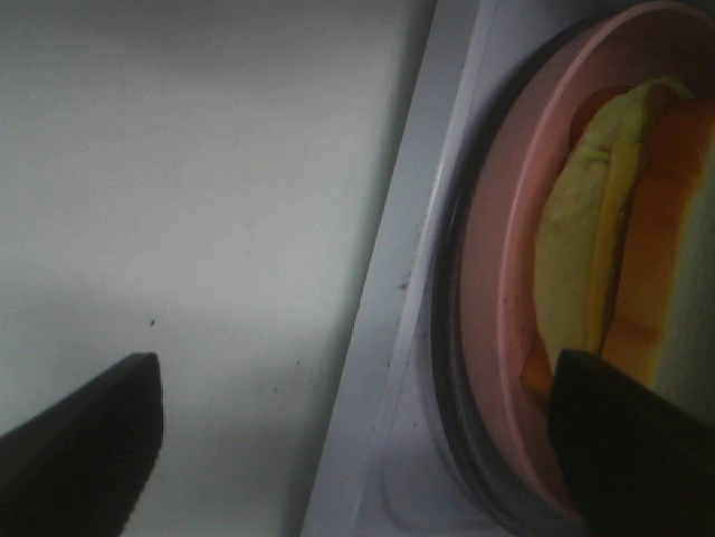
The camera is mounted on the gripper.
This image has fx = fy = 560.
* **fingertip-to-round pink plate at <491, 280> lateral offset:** right: 0.045m
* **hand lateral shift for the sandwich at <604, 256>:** right: 0.099m
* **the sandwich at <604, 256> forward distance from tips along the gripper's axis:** 0.100m
